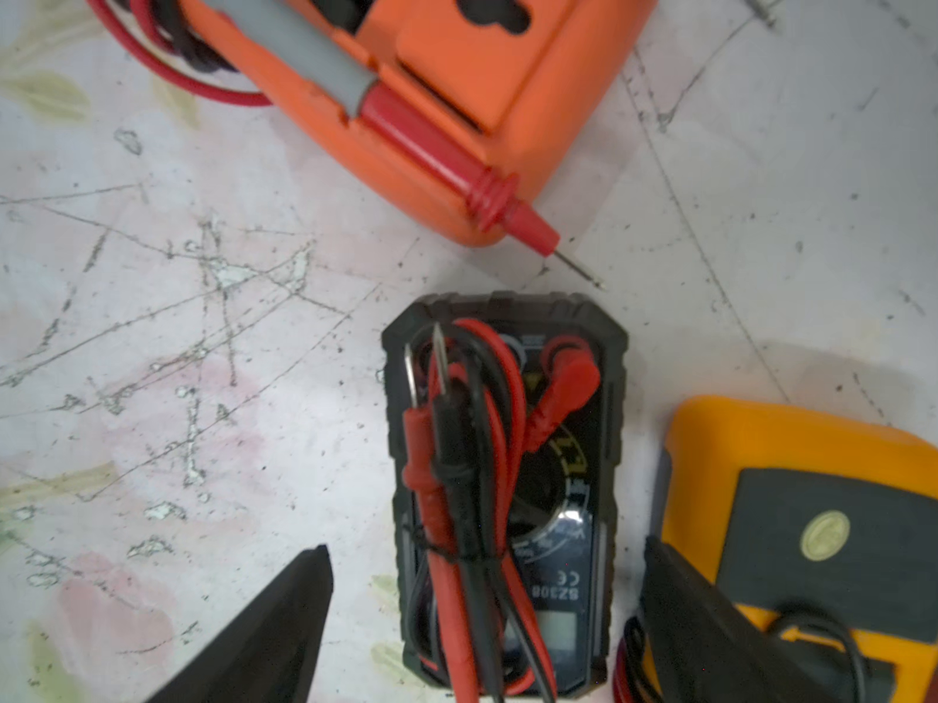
In the left-right direction, the yellow multimeter located at [805, 487] is displaced from the claw by 8.0 centimetres right.
The lateral move that lines the hand up with the orange multimeter located at [471, 91] is 0.3 centimetres left.
Along the gripper's pointing direction, the orange multimeter located at [471, 91] lies ahead of the fingertips by 3.1 centimetres.
The gripper is lined up with the small black multimeter located at [502, 487] once it moves 0.4 centimetres right and 2.3 centimetres up.
In the gripper's forward direction, the gap from the tips to the yellow multimeter located at [805, 487] measures 1.0 centimetres.
